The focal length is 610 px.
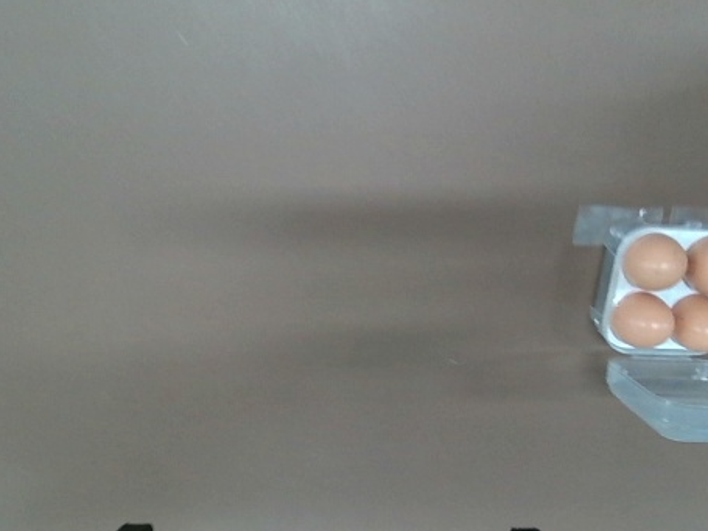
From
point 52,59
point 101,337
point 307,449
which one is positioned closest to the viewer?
point 52,59

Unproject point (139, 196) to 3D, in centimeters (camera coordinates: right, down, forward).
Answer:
(-15.5, -4.9, 44.4)

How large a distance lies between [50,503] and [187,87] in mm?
372

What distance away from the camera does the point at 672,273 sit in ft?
1.390

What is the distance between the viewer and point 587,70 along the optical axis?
1.411 feet

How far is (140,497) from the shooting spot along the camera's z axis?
0.517 metres

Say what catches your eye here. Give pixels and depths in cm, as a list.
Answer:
- box (604, 307): 45.5 cm

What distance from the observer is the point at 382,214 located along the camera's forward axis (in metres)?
0.454

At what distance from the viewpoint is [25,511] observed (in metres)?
0.517

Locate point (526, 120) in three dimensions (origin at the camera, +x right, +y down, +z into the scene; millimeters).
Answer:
(124, -103, 438)

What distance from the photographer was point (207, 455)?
0.507m

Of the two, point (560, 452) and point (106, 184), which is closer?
point (106, 184)

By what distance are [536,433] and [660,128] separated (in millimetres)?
266

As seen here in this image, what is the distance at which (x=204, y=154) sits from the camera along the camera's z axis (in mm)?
438

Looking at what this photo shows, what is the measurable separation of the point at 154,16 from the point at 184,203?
0.406 ft

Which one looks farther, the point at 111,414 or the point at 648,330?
the point at 111,414

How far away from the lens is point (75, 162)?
0.436 m

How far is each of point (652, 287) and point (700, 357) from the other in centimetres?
11.4
